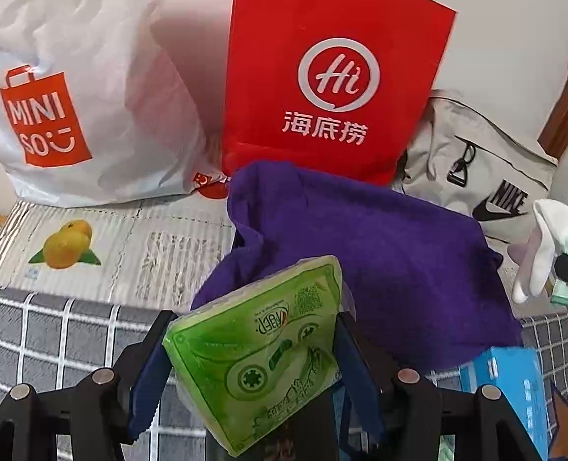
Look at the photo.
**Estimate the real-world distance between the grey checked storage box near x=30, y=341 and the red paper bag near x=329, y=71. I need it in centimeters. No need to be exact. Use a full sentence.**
Taking depth into account, the grey checked storage box near x=30, y=341 and the red paper bag near x=329, y=71 are 38 cm apart.

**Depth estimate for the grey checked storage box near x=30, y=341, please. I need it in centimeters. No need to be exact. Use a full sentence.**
The grey checked storage box near x=30, y=341 is at a depth of 17 cm.

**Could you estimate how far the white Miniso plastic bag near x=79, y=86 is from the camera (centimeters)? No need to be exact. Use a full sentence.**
From the lens, the white Miniso plastic bag near x=79, y=86 is about 17 cm away.

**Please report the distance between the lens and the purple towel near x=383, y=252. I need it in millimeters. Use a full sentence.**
The camera sees the purple towel near x=383, y=252 at a depth of 336 mm.

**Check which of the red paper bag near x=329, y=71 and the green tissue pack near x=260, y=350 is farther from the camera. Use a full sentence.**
Of the pair the red paper bag near x=329, y=71 and the green tissue pack near x=260, y=350, the one farther out is the red paper bag.

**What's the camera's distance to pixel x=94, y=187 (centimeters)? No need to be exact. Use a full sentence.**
From the viewpoint of this photo, pixel x=94, y=187 is 25 cm away.

